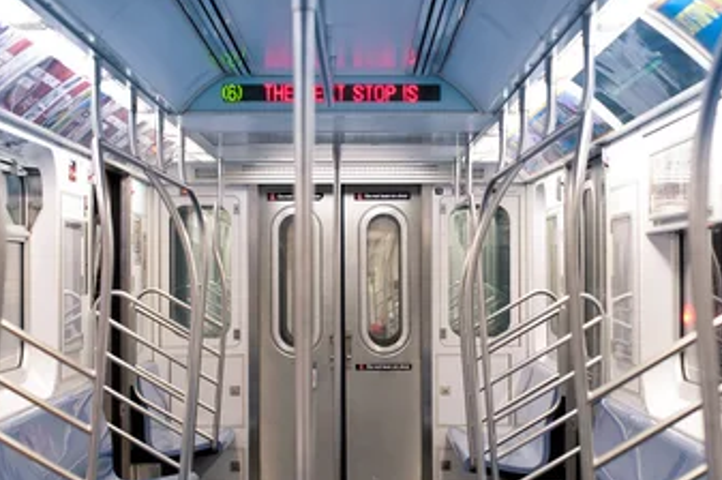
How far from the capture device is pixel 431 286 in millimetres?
7699

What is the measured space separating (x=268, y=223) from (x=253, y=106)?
310 cm

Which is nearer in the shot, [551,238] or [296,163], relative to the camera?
[296,163]

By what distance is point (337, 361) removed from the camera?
7.53m

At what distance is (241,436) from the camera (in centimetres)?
768

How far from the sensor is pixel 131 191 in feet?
22.7

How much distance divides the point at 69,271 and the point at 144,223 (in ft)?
4.96

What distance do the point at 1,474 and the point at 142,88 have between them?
1.76m

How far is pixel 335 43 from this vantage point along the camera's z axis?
4496mm

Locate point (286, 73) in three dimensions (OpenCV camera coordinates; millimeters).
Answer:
(-370, -826, 4959)

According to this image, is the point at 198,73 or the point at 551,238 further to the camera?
the point at 551,238

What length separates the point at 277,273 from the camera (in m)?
7.87

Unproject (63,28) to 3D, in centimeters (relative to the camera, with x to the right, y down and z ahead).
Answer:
(-108, -77, 366)

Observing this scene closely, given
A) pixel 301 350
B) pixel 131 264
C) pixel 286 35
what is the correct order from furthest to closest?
pixel 131 264 → pixel 286 35 → pixel 301 350

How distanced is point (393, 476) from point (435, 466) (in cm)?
36

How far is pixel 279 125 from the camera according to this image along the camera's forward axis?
512cm

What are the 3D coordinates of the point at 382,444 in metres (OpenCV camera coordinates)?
(0.17, 1.61, 7.79)

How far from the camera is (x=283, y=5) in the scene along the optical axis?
386 centimetres

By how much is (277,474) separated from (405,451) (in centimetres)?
102

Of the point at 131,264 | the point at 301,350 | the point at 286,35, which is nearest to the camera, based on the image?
the point at 301,350

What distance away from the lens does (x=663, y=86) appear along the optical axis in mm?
4439

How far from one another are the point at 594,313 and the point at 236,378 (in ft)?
10.3

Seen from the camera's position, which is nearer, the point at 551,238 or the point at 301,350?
the point at 301,350
